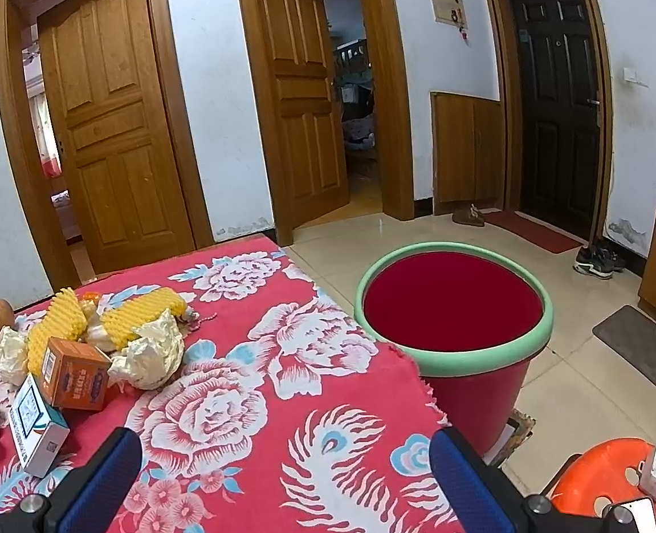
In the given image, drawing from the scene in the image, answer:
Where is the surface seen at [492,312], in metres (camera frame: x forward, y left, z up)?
(0.480, -0.247, -0.059)

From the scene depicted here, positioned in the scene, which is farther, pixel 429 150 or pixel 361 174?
pixel 361 174

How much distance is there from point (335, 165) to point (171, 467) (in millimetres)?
2616

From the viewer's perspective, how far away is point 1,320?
1.085 feet

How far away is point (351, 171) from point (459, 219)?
1718 mm

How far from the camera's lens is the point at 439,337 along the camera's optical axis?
0.548 m

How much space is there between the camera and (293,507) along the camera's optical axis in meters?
0.154

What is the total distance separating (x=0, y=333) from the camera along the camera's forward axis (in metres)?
0.248

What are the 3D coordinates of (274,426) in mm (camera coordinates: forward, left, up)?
(210, 34, -104)

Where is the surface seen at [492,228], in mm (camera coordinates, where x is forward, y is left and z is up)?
(2188, -1111, 291)

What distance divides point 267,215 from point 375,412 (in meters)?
1.824

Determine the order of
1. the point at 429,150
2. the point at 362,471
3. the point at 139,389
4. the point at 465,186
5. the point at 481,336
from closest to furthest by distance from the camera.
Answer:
1. the point at 362,471
2. the point at 139,389
3. the point at 481,336
4. the point at 429,150
5. the point at 465,186

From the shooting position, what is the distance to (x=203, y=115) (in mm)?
1608

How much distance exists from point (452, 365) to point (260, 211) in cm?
175.6

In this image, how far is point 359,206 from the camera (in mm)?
2744

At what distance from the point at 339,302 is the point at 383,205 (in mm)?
1330

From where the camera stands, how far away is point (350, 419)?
21.3cm

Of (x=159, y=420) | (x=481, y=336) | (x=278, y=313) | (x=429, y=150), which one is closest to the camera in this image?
(x=159, y=420)

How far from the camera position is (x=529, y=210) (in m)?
2.529

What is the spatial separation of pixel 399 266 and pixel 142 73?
1901 mm

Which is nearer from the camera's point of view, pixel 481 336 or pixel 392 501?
pixel 392 501

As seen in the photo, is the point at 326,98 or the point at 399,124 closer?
the point at 399,124

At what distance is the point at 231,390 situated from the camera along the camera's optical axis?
0.803ft
